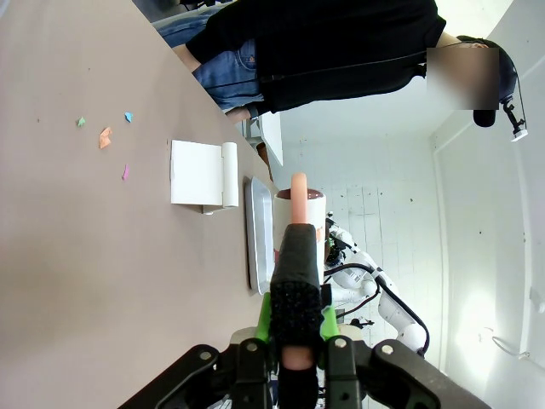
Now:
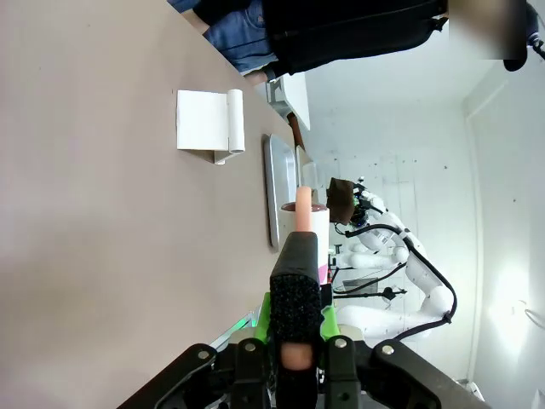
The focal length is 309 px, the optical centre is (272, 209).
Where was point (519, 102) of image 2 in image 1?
[488, 138]
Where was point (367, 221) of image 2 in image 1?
[341, 261]
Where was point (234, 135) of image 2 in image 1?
[229, 190]
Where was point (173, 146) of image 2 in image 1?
[166, 200]
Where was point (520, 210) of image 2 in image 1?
[486, 241]
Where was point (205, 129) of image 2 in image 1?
[199, 183]
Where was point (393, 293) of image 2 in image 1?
[361, 324]
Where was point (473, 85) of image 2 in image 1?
[442, 120]
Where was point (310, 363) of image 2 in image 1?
on the gripper
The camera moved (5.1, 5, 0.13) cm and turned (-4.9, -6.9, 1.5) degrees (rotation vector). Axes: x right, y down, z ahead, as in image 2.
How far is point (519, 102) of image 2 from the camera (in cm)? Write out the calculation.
Same point in image 1: (488, 138)
Lens distortion: too large to triangulate
Depth by eye: about 204.0 cm
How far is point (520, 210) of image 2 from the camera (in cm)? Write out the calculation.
Same point in image 1: (486, 241)
Lens distortion: too large to triangulate
Depth by eye: about 224.3 cm
